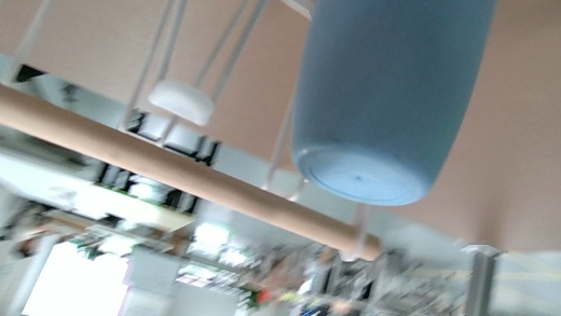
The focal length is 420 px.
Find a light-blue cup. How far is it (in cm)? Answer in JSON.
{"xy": [397, 58], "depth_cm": 14.0}
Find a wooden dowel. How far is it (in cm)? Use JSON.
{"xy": [172, 161], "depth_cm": 17.2}
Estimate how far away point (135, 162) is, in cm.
16.7
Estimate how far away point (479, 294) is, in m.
0.81
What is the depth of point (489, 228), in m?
0.72
